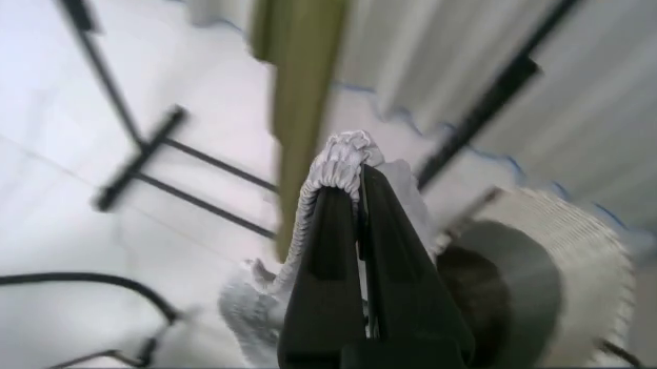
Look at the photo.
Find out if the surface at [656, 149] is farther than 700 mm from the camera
yes
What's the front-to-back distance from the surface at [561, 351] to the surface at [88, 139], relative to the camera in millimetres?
395 mm
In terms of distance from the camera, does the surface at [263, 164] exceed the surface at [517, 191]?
yes
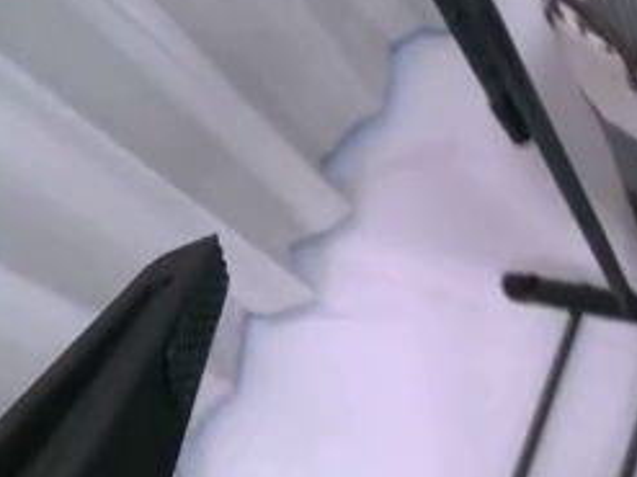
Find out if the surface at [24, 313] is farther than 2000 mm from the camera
no
